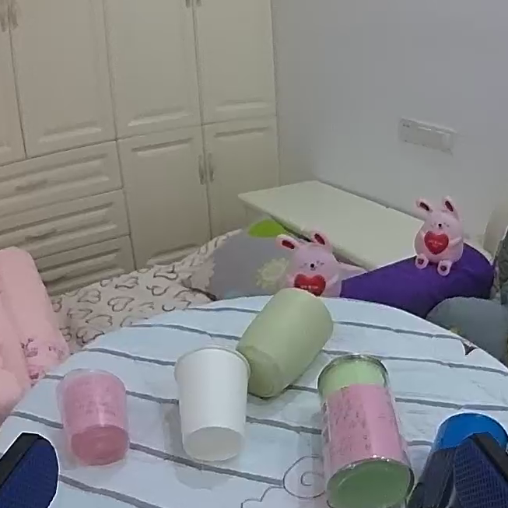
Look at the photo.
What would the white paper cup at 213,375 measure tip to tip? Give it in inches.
About 4.1 inches, I think.
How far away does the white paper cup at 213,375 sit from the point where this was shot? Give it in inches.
16.5 inches, roughly.
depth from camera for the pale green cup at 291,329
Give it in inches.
I'd say 18.8 inches.
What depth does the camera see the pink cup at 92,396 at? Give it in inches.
It's roughly 15.8 inches from the lens.
